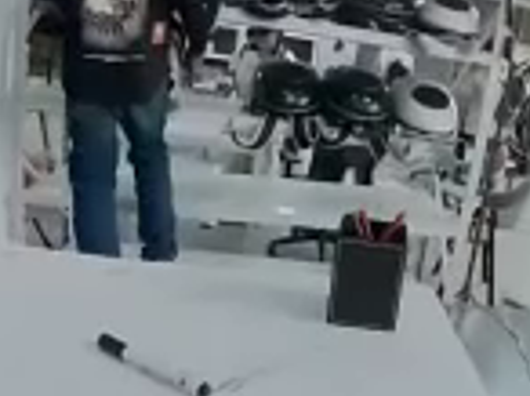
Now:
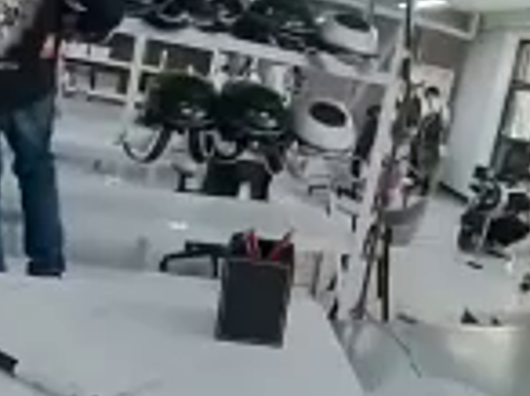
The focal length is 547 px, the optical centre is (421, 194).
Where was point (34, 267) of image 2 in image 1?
[147, 252]
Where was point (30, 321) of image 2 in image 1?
[139, 305]
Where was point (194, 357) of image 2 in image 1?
[304, 342]
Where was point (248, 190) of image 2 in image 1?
[353, 175]
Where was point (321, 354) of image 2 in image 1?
[433, 337]
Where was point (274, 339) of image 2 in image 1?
[386, 323]
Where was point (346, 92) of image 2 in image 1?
[448, 74]
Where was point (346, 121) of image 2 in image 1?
[449, 104]
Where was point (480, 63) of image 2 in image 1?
out of view
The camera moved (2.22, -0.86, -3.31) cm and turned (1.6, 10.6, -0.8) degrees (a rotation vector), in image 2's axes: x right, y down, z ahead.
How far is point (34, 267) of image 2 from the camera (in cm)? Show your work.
In image 1: (147, 252)
Lens distortion: too large to triangulate
Depth by eye: about 182.3 cm
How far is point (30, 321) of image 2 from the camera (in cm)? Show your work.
In image 1: (139, 305)
Lens distortion: too large to triangulate
Depth by eye: about 59.3 cm
